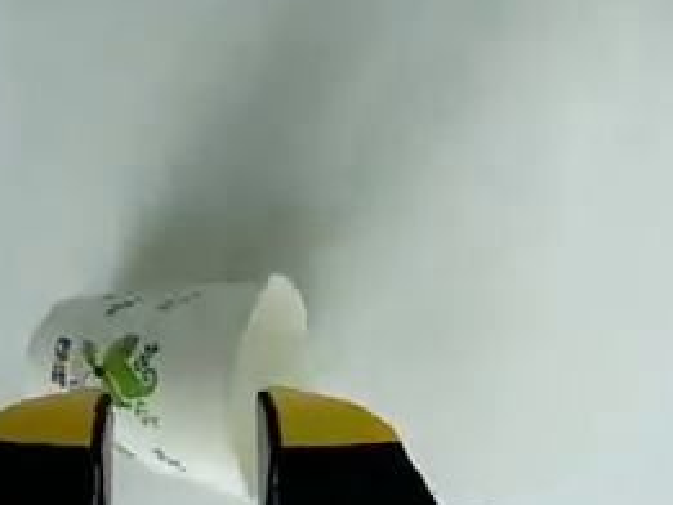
what is distance of the surface at [504, 253] to the camera
7.5 in
Tell me the distance from the viewpoint to the surface at [568, 230].
7.4 in
Give me the direct distance from the surface at [501, 392] to the surface at [568, 230].
2.4 in
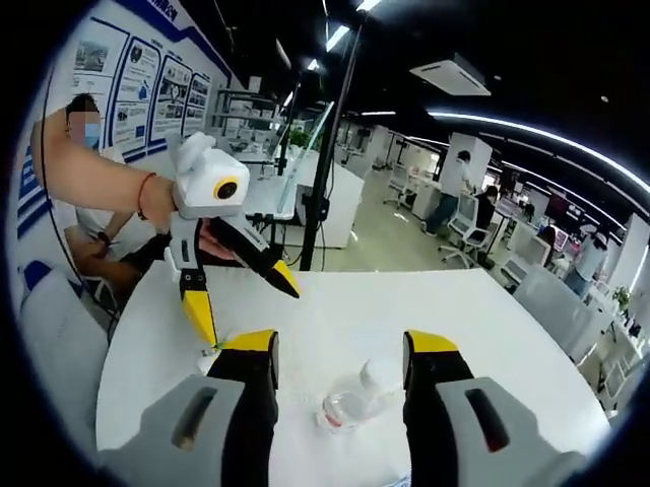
what is distance of the surface at [349, 327] to the camera
15.6 in
Tell me the distance from the viewpoint to the surface at [438, 231].
134.9 in
Give me the direct distance from the surface at [328, 217] to the surface at [438, 231].
91.0 in
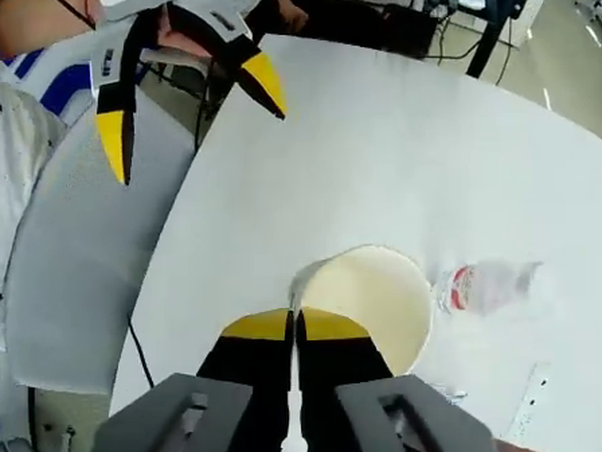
what is distance of the surface at [335, 74] to the camera
15.7 in
Tell me the distance from the viewpoint to the surface at [71, 98].
37.5 in
Give me the direct distance from the surface at [265, 38] to the surface at [186, 359].
21.2 in
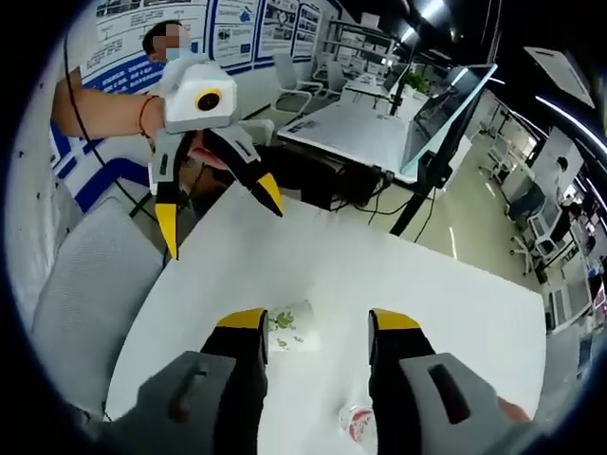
what is distance of the surface at [459, 118] to the camera
11.5 in
Tell me the distance from the viewpoint to the surface at [248, 56].
64.1 in
Give me the direct distance from the surface at [246, 116] to the surface at [397, 177].
102.5 in
